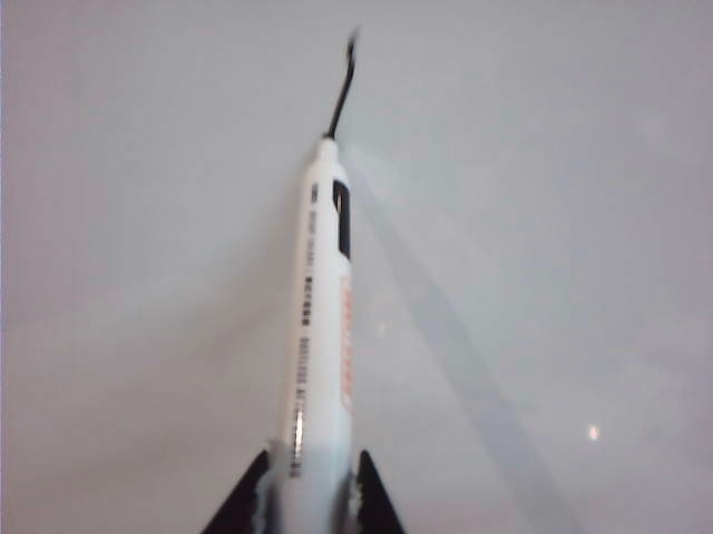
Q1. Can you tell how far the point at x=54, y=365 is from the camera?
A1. 10 inches

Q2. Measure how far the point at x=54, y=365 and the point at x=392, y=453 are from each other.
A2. 7 inches

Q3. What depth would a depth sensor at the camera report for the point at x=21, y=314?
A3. 10 inches

